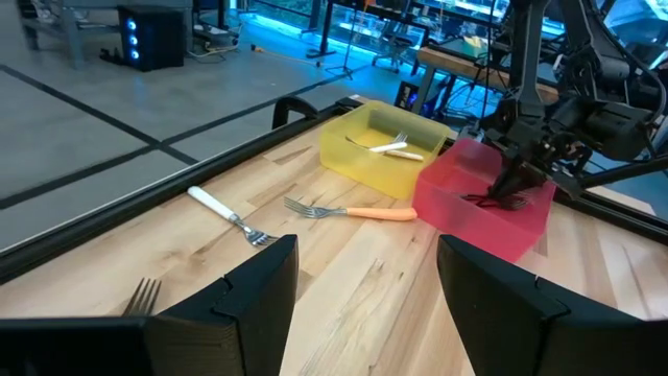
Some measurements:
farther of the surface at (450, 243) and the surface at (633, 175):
surface at (633, 175)
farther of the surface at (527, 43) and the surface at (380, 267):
surface at (527, 43)
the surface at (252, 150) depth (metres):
0.57
